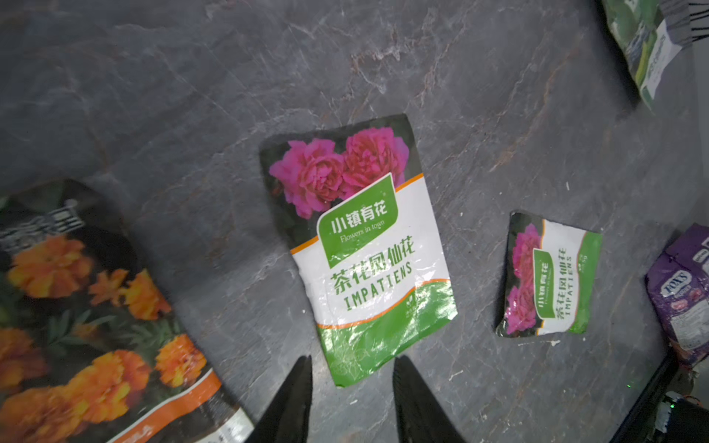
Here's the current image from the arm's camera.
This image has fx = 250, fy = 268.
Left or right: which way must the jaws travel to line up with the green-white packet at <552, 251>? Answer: Right
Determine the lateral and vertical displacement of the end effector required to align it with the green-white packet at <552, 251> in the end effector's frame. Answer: Right: 19.7 cm and down: 4.4 cm
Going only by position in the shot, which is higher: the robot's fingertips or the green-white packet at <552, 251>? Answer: The green-white packet at <552, 251>
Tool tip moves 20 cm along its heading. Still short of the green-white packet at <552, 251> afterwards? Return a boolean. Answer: False
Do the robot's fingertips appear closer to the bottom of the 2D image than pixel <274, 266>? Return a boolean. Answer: True
